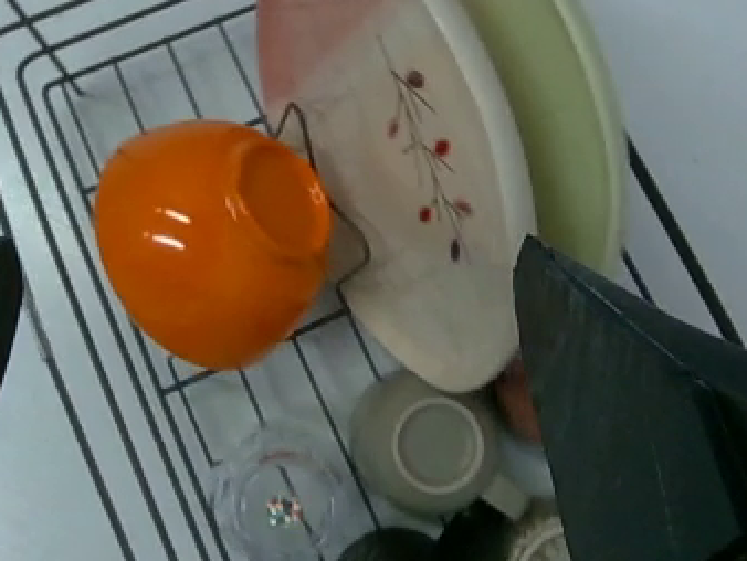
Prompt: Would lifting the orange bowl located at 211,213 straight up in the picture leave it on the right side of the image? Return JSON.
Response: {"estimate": "no"}

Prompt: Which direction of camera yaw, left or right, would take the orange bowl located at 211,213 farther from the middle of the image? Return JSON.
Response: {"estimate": "right"}

